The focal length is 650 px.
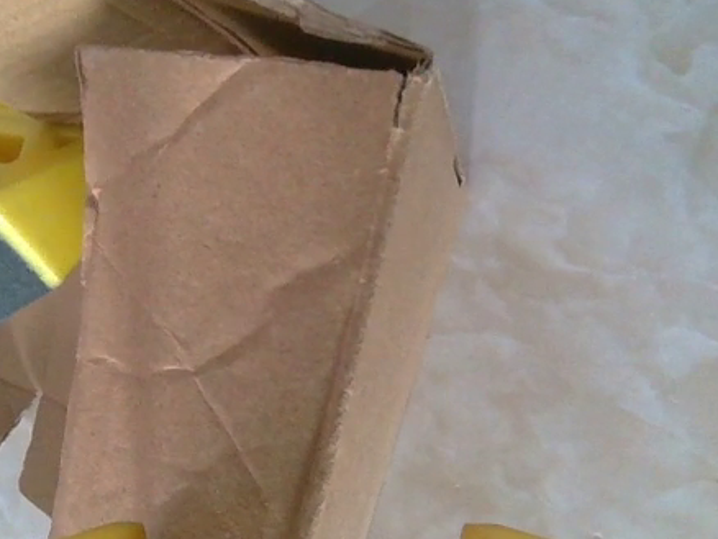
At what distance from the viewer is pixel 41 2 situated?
0.118 meters

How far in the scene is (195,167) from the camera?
8.7 centimetres

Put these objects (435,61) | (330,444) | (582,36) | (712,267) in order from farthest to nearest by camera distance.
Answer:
1. (435,61)
2. (582,36)
3. (712,267)
4. (330,444)

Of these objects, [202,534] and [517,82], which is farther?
[517,82]

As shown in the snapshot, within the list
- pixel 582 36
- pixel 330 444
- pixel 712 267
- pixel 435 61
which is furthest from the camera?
pixel 435 61

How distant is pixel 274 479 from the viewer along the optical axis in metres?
0.080

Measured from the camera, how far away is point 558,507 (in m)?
0.199

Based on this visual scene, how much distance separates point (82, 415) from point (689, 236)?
16.8cm

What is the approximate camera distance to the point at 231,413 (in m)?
0.083

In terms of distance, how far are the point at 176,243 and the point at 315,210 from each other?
0.072 ft

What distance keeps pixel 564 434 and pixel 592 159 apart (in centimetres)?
8.4

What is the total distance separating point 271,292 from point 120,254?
0.086ft

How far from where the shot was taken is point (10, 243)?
140 millimetres

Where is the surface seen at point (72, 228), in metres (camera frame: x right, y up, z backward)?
(-0.068, 0.010, -0.149)

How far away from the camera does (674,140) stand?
194 mm

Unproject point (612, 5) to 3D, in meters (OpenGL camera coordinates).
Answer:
(0.076, 0.079, -0.206)

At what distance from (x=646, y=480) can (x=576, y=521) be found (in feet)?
0.080

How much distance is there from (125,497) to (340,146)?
0.193 feet

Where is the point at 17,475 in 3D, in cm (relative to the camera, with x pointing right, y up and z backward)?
(-19.1, -11.5, -33.7)

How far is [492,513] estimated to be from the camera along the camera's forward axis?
0.682ft

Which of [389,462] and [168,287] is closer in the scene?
[168,287]

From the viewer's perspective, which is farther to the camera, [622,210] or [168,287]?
[622,210]

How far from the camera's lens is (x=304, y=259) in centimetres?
8.0
